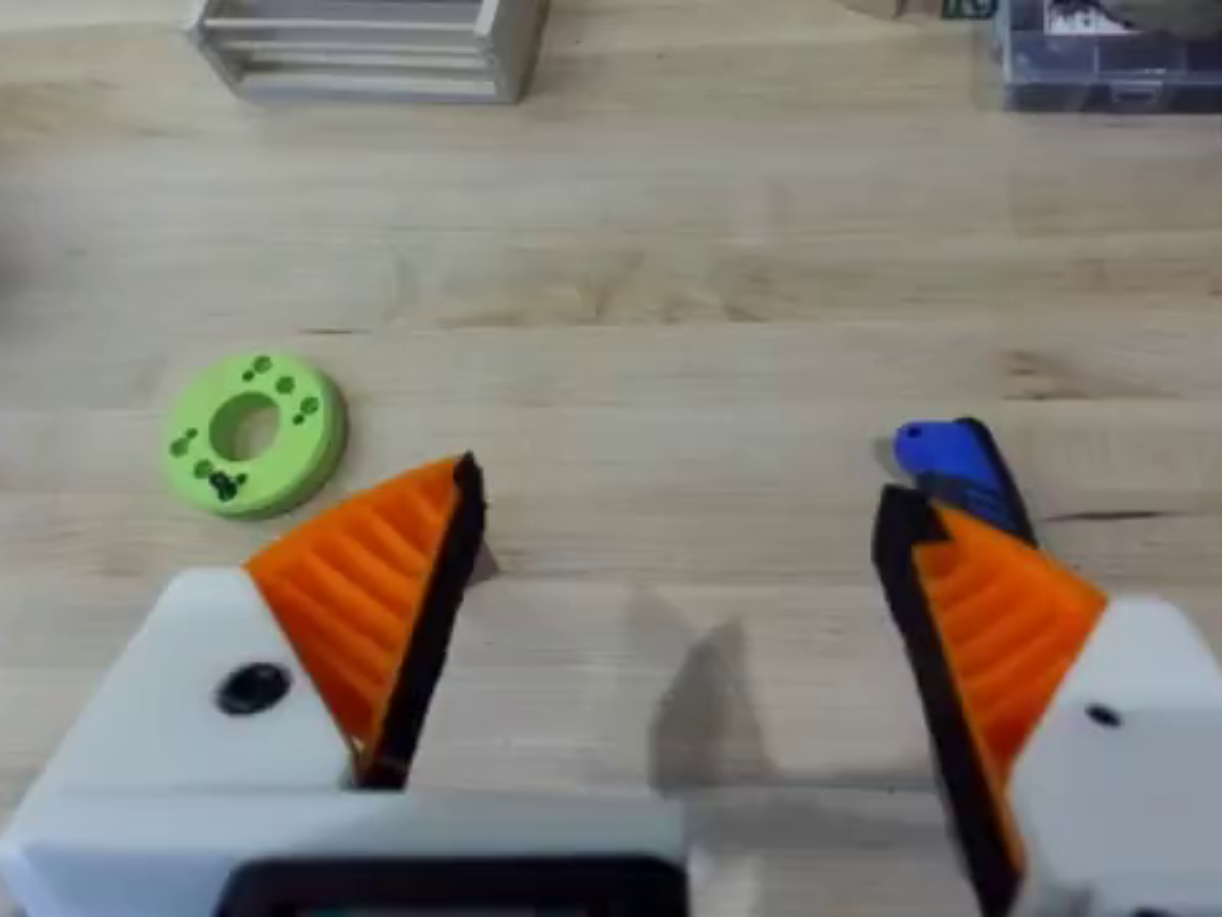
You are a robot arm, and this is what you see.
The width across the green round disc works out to 9 centimetres.
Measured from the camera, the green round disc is 46 centimetres away.
